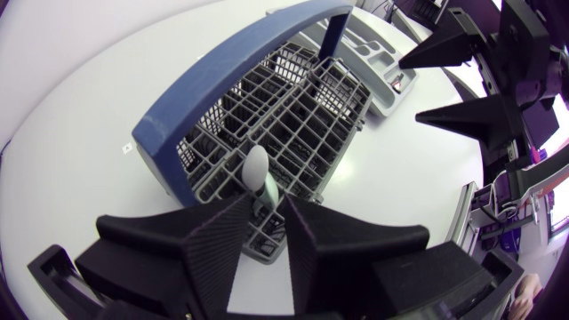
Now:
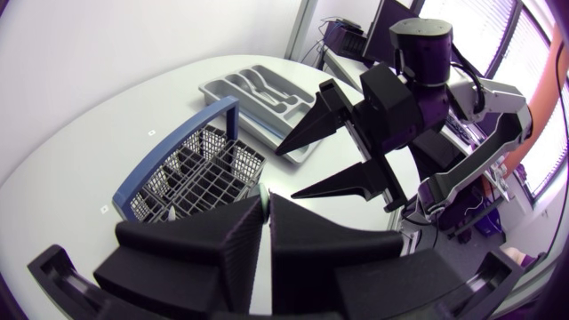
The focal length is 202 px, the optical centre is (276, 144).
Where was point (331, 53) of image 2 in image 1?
[400, 13]
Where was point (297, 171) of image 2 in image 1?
[380, 126]
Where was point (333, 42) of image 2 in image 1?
[404, 3]
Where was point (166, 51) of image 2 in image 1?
out of view
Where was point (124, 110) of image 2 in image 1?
[170, 34]
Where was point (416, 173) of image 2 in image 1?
[480, 161]
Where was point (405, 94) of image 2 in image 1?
moved
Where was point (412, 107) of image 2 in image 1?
moved
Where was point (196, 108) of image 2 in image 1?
hidden
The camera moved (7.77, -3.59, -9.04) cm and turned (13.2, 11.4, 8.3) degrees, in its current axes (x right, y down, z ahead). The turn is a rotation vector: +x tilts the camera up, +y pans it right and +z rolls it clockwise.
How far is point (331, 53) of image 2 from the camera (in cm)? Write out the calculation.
Same point in image 1: (400, 13)
Lens distortion: too large to triangulate
Depth by eye ≈ 125.0 cm
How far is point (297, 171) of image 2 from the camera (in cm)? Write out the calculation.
Same point in image 1: (380, 126)
Lens distortion: too large to triangulate
Depth by eye ≈ 48.3 cm
